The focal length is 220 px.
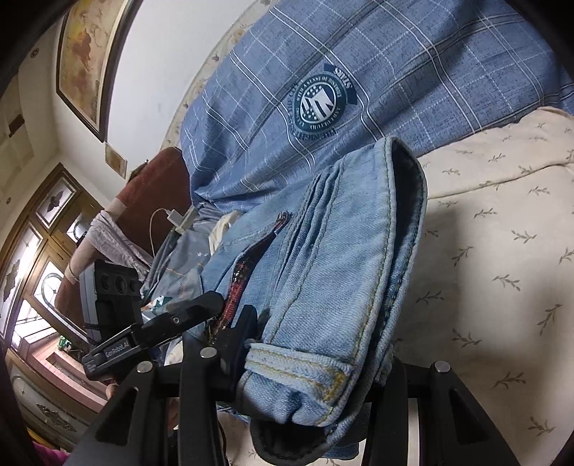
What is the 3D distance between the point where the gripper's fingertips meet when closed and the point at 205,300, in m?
0.070

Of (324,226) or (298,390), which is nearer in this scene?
(298,390)

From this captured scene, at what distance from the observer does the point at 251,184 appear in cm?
49.1

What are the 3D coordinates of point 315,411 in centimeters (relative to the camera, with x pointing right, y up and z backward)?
(0.8, -5.5, -6.1)

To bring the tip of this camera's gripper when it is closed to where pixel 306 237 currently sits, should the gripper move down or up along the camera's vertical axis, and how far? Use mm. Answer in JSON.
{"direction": "up", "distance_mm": 44}

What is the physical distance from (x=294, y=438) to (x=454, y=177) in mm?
287

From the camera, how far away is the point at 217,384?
0.227ft

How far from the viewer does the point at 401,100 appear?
24.2 centimetres

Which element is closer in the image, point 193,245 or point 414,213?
point 414,213

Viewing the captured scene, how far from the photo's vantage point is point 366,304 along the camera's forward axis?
3.11 inches

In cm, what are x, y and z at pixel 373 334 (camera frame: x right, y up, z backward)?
(3.1, -3.1, -7.6)

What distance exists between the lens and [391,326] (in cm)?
7.6

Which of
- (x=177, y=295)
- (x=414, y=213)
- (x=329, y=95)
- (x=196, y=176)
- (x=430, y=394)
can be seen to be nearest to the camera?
(x=430, y=394)

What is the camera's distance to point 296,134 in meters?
0.374

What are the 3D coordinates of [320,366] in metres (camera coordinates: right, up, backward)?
(0.010, -0.038, -0.066)

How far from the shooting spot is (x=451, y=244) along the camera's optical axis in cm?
16.8

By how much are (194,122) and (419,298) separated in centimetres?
70.5

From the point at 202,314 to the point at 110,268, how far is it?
128 millimetres

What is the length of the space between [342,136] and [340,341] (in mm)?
354

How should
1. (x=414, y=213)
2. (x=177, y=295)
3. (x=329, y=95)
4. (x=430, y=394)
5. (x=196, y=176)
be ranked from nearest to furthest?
(x=430, y=394)
(x=414, y=213)
(x=329, y=95)
(x=177, y=295)
(x=196, y=176)

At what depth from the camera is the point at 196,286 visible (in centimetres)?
49.8

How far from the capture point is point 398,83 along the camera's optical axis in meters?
0.219

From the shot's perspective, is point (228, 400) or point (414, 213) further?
point (414, 213)

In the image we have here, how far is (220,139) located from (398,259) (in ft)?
1.904

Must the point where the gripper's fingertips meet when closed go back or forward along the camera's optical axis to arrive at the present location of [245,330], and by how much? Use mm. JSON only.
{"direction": "back", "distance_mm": 31}

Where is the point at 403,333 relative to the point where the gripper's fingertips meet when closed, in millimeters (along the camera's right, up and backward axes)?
(92, -31, -28)
